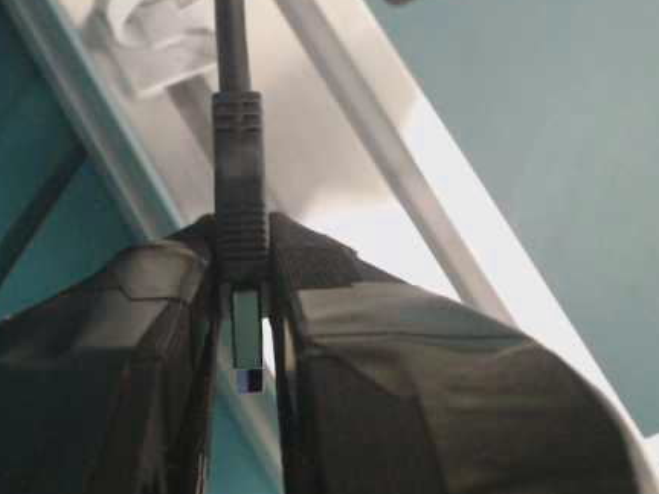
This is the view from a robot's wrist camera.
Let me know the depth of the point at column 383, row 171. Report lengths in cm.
About 18.1 cm.

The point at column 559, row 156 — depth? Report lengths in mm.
About 229 mm.

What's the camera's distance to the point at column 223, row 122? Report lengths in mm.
About 152 mm.

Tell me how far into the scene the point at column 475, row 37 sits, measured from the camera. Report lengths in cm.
About 23.1 cm.

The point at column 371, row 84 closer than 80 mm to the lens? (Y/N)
N.

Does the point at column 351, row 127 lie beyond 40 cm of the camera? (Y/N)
N.

